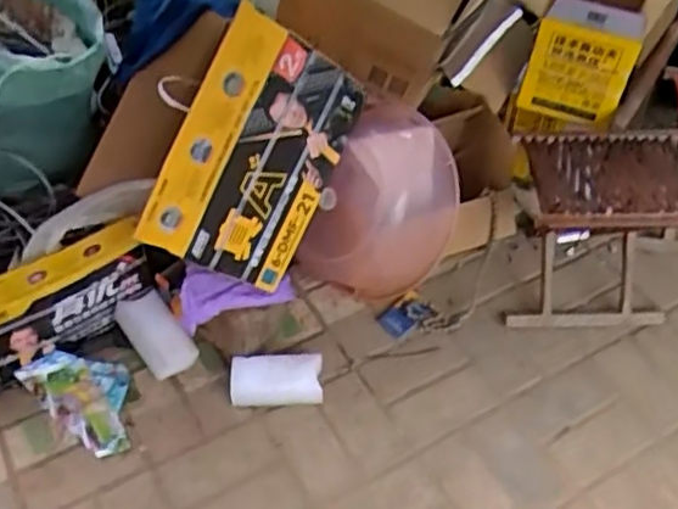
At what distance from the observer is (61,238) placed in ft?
3.767

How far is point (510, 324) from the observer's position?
139.3 centimetres

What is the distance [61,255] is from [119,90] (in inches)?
11.89

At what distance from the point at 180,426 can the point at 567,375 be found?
2.289 ft

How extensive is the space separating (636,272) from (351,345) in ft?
1.920

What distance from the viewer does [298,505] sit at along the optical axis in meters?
1.184

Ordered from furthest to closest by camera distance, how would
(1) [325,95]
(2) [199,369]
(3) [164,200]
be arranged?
(2) [199,369], (1) [325,95], (3) [164,200]

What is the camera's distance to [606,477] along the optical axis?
1.220 m

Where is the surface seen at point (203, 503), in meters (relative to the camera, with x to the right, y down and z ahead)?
(-0.216, 0.399, 1.187)

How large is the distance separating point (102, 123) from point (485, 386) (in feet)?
2.686

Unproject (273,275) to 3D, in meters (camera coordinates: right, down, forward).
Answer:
(-0.109, 0.035, 1.230)

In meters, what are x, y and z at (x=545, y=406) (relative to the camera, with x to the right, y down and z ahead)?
(0.365, 0.268, 1.306)

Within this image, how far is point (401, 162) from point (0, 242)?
2.247 feet

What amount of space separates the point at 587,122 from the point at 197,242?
809 mm

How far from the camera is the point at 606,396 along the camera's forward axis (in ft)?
4.335

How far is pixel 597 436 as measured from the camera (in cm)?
127.2

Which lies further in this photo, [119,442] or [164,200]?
[119,442]

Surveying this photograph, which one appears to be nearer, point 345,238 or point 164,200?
point 164,200

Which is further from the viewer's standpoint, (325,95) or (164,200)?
(325,95)

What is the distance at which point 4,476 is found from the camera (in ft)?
3.941

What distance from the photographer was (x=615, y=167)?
131.7 centimetres

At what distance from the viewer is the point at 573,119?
144.0cm

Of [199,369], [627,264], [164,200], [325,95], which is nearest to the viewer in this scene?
[164,200]
